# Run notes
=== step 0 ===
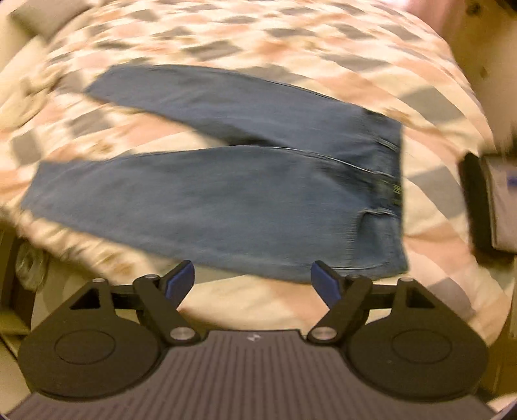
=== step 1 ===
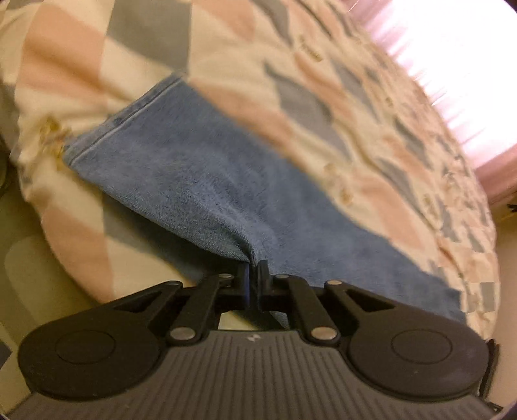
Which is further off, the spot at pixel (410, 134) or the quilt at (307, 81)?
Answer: the spot at pixel (410, 134)
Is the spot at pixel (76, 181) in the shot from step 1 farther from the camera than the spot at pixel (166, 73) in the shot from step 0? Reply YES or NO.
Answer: NO
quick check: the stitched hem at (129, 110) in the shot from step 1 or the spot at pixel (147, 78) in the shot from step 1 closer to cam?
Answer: the stitched hem at (129, 110) in the shot from step 1
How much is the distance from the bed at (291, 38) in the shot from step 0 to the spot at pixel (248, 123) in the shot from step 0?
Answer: about 0.429 metres
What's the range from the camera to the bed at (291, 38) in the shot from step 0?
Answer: about 0.641 metres
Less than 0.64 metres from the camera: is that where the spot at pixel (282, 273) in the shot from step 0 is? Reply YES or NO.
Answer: YES
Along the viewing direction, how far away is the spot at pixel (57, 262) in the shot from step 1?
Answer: about 0.154 metres
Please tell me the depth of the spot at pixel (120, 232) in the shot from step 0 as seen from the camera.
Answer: about 0.397 metres
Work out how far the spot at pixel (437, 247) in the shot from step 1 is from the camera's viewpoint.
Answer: about 0.445 metres
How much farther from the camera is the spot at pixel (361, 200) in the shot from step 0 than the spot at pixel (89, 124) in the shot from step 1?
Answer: 0.206 metres
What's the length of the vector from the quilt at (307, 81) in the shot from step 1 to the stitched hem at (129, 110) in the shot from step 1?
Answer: about 0.305 metres
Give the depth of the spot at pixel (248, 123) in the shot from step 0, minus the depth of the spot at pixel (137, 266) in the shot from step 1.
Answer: 0.308 metres
